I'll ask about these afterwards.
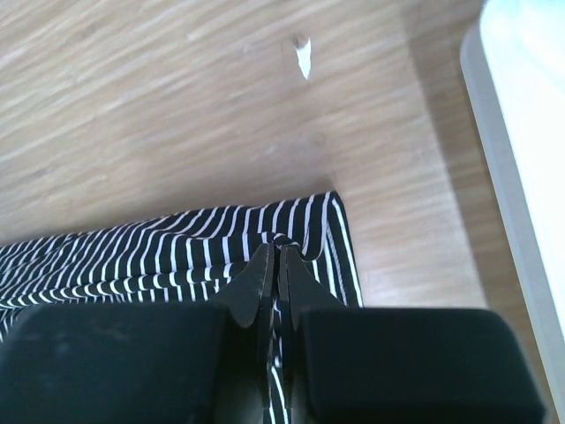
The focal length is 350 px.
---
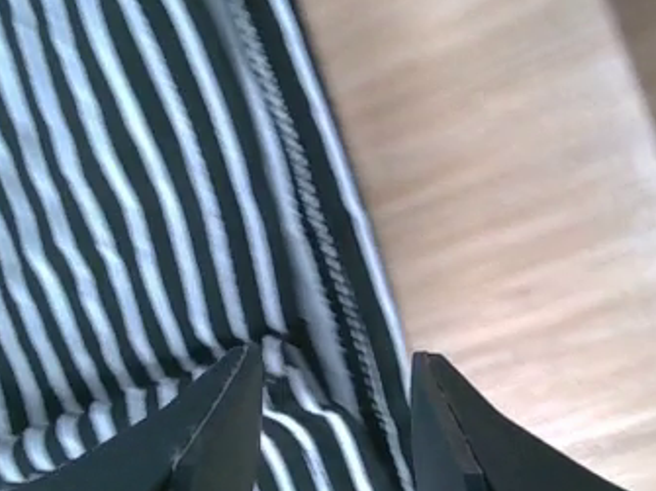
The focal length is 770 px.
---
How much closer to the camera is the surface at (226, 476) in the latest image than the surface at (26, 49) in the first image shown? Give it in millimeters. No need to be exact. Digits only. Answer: 141
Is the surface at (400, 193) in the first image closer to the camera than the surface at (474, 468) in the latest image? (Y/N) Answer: N
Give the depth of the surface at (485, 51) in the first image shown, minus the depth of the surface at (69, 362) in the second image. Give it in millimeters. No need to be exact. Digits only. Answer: -50
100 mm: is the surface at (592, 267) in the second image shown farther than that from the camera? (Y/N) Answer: Y
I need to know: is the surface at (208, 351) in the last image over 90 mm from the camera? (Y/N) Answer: Y
